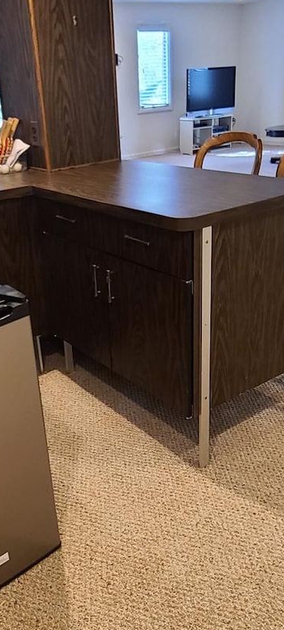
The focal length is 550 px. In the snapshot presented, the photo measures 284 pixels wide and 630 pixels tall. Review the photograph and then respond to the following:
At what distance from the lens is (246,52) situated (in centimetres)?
964

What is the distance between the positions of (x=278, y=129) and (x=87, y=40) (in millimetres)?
5326

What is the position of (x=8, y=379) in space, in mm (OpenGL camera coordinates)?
(-325, -155, -1313)

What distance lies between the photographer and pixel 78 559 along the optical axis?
159 cm

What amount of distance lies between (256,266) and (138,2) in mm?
7633

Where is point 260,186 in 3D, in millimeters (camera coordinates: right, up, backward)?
(417, 453, -1965)

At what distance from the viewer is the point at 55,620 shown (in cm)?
141

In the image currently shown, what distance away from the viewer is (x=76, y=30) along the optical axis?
2.61 m

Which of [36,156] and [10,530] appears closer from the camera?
[10,530]

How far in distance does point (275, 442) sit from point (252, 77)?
9035 millimetres

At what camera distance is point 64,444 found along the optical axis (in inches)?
82.4

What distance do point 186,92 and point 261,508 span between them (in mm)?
8627

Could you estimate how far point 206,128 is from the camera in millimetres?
9115

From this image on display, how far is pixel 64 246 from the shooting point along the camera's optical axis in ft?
7.43

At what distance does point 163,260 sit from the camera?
5.63 ft

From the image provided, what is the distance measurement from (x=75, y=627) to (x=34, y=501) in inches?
12.8

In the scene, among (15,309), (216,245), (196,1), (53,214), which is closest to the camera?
(15,309)

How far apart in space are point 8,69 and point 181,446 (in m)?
2.05

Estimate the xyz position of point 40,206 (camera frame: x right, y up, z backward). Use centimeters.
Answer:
(-44, 47, -236)

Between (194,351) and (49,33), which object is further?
(49,33)

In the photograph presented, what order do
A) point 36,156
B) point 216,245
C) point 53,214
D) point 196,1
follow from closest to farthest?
point 216,245 → point 53,214 → point 36,156 → point 196,1

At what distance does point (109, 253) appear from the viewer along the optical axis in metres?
1.98

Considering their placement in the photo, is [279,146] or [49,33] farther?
[279,146]
